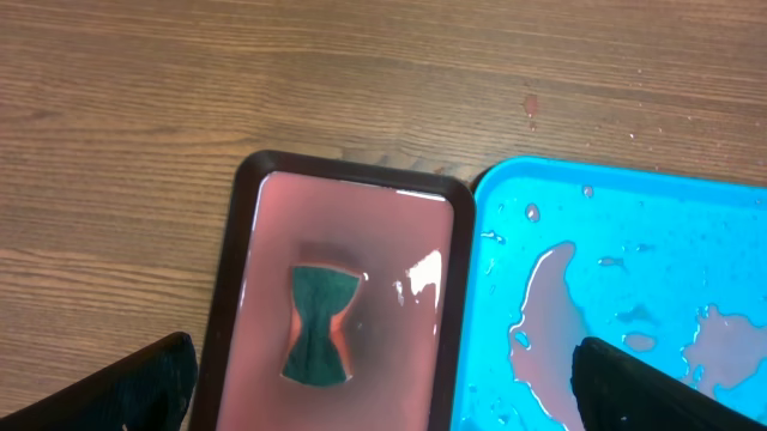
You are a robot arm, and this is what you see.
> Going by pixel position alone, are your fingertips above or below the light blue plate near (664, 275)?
Below
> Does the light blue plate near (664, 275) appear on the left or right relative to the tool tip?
Right
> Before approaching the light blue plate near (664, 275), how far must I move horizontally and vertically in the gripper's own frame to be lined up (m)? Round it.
Right: 0.25 m and down: 0.12 m
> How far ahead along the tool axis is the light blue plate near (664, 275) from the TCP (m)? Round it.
0.21 m
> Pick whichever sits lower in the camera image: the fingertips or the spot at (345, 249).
The fingertips
